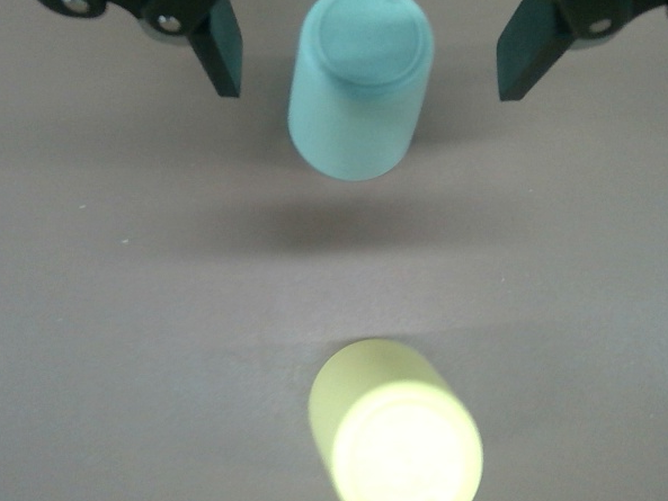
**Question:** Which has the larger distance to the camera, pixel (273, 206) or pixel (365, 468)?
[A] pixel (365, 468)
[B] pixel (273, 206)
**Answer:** B

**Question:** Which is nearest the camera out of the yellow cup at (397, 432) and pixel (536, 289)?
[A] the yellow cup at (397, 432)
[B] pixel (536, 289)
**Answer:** A

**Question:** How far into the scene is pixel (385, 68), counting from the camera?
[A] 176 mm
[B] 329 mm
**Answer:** A

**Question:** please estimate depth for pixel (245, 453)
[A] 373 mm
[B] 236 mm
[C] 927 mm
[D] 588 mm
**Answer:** B

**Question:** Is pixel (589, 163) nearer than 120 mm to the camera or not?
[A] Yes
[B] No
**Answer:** B

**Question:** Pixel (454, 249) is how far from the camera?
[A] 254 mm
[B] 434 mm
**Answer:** A

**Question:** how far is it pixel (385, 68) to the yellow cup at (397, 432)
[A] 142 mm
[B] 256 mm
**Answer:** A

